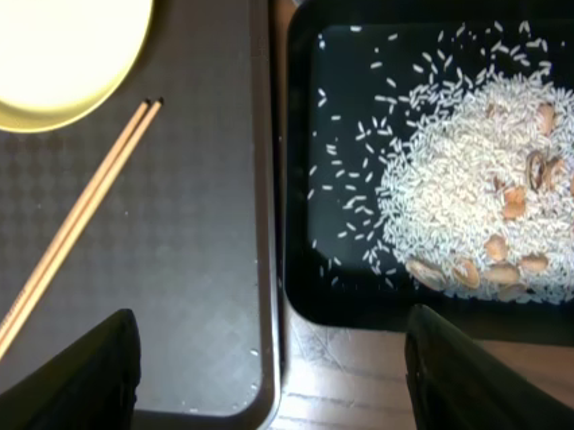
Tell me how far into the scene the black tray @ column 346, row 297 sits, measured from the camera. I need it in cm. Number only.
28.2

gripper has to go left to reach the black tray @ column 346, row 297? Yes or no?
no

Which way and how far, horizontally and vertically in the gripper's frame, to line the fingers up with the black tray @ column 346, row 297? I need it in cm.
right by 5.2 / down by 11.2

